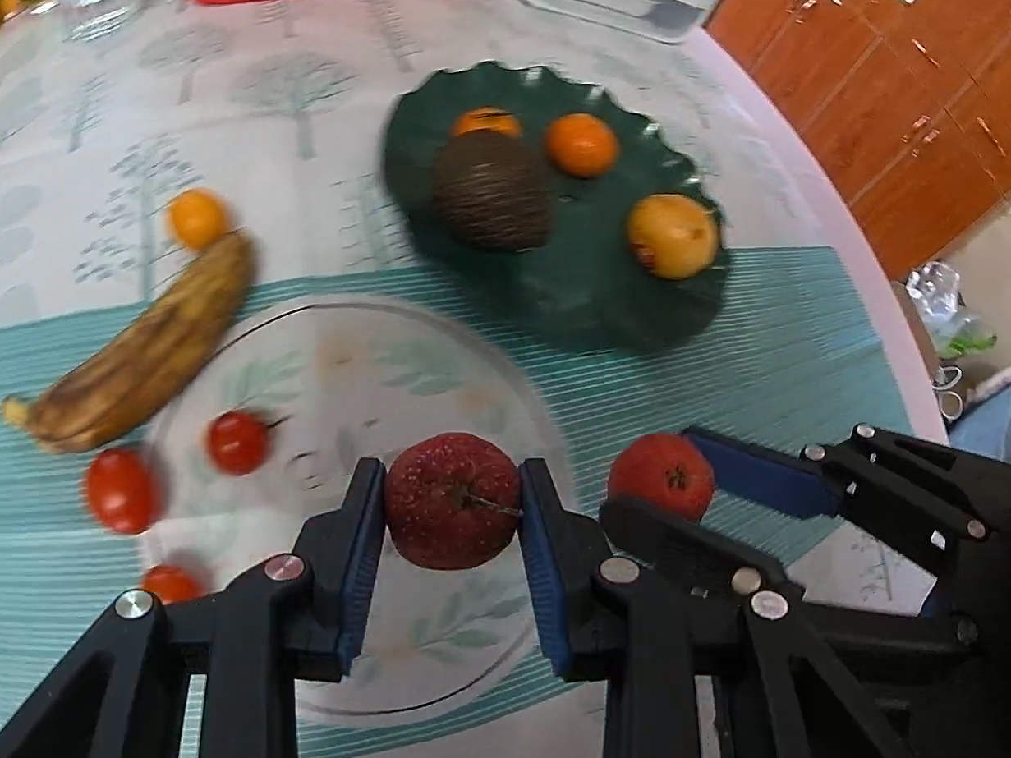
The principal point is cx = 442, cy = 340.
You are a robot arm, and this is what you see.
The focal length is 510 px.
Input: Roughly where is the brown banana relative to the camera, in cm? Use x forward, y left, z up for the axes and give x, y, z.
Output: (18.7, 12.0, -0.3)
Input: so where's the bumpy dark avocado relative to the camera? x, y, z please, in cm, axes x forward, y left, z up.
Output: (23.8, -2.2, 8.1)
